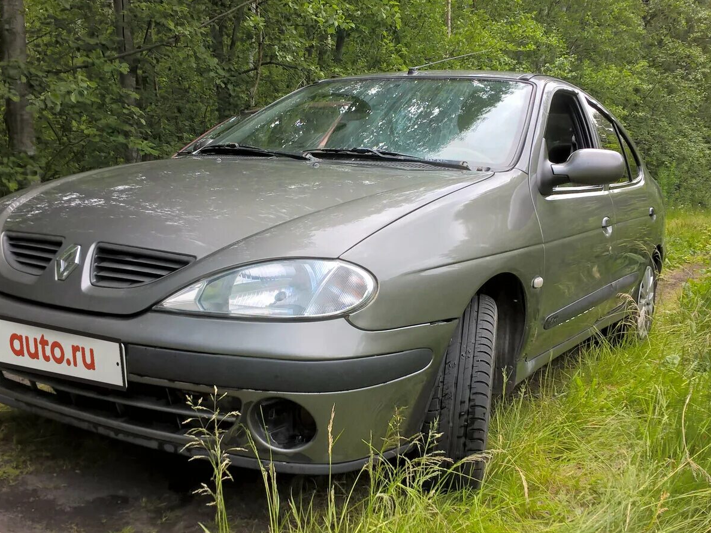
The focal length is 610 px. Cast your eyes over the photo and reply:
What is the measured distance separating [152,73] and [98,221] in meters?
5.28

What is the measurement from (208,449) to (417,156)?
1349 millimetres

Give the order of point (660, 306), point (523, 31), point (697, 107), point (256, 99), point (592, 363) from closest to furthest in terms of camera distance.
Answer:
point (592, 363) < point (660, 306) < point (256, 99) < point (523, 31) < point (697, 107)

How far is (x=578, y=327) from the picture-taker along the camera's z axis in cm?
272

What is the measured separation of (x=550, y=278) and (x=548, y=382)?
2.86 feet

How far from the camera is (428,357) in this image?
5.33 feet

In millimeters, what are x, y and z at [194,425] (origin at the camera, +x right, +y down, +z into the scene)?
(-399, 394, 1517)

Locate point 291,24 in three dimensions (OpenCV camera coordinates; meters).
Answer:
(-0.75, -2.82, 7.13)

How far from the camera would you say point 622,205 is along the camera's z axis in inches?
122

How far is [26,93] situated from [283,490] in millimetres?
3946

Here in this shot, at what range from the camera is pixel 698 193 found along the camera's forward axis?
20862mm

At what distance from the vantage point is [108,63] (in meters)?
5.06

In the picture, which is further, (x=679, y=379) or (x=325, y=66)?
(x=325, y=66)

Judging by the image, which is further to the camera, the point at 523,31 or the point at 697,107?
the point at 697,107

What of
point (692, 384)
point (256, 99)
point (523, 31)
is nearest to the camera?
point (692, 384)

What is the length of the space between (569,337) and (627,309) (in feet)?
1.60

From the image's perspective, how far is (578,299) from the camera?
2.61m

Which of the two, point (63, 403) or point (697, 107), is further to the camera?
point (697, 107)

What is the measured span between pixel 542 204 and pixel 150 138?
482 centimetres

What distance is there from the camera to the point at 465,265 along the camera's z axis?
1739 mm

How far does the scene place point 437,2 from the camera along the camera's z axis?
1130cm

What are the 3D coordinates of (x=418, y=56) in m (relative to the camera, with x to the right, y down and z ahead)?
(1.17, -3.88, 11.33)

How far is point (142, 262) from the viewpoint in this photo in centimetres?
158
